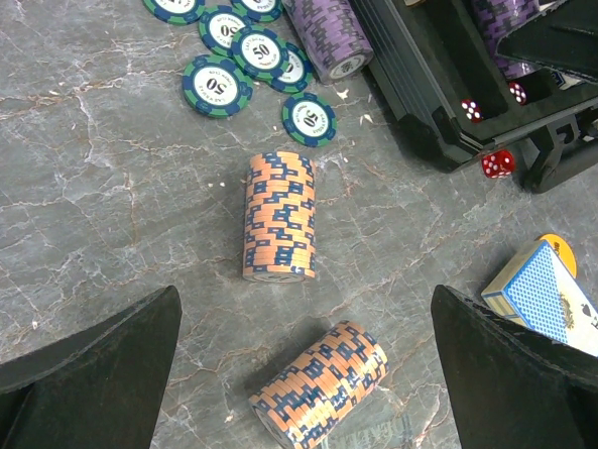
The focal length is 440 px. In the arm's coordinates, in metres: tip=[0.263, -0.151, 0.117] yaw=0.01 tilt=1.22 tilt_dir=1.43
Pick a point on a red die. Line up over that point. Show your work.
Red die: at (498, 169)
Going straight down, the gripper lands at: (233, 331)
Gap right in the image ≈ 0.204 m
Gap up in the image ≈ 0.134 m
Image right, in the arm's axes = (cos(yaw), sin(yaw)) = (cos(0.01), sin(0.01)) = (1.000, 0.010)
Image up, in the arm's axes = (-sin(yaw), cos(yaw)) = (-0.010, 1.000)
Move = gap right × image right + gap up × image up = 0.204 × (1.000, 0.010) + 0.134 × (-0.010, 1.000) = (0.203, 0.136) m
Goal = tip + move = (0.263, -0.151) + (0.203, 0.136) = (0.466, -0.015) m
Length of the move = √(0.203² + 0.136²) = 0.244 m
Lined up before moving (within 0.02 m)? 0.244 ≥ 0.02, so no
